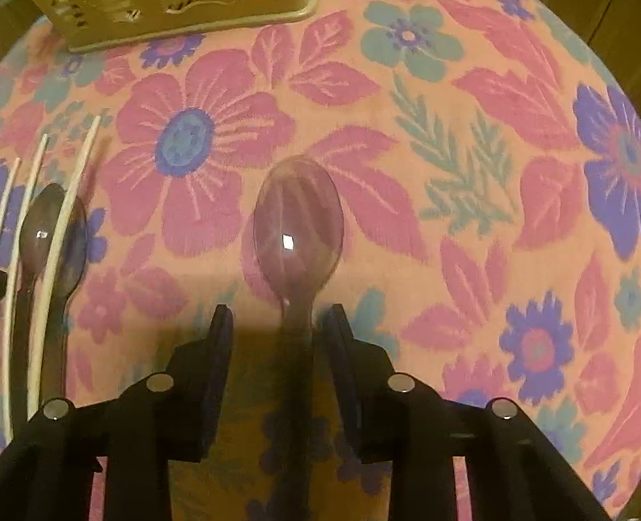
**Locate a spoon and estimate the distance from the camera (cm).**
(298,228), 13 cm

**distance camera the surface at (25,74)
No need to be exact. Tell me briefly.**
Looks like 18 cm.

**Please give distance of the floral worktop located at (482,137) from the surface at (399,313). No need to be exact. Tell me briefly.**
Around 9 cm.

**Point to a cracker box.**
This image doesn't seem to have a cracker box in it.

